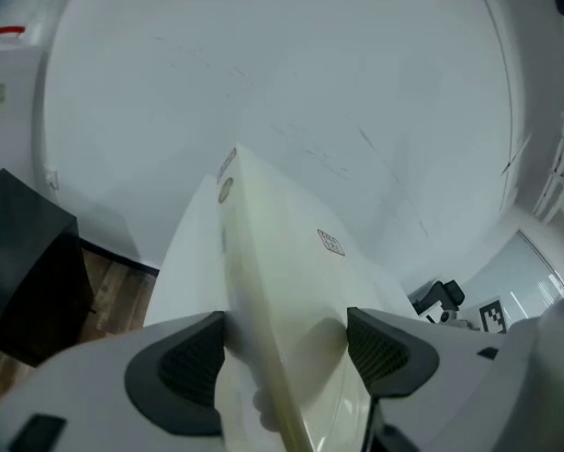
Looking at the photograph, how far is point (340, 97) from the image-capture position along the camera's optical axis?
0.406 meters

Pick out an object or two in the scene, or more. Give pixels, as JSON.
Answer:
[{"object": "folder", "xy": [277, 276]}]

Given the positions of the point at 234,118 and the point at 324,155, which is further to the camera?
the point at 324,155

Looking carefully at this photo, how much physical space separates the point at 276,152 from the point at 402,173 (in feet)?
1.779

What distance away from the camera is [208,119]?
1.319ft

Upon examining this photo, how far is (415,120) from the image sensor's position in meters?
0.455

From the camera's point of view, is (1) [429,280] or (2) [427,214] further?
(1) [429,280]

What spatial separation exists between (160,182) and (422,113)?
3.225 feet

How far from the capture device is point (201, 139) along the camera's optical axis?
0.431 meters

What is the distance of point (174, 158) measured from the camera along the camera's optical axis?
448 mm

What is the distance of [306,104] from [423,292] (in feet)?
8.167

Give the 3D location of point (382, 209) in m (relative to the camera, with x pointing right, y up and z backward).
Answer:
(0.479, 0.083, -0.711)

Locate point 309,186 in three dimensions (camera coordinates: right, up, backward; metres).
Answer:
(0.099, 0.146, -0.586)

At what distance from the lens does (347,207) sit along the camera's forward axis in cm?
67.6

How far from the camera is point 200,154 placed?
0.458 m

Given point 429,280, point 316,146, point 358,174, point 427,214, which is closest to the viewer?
point 316,146

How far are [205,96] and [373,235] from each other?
93.0cm

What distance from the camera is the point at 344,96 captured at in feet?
1.330
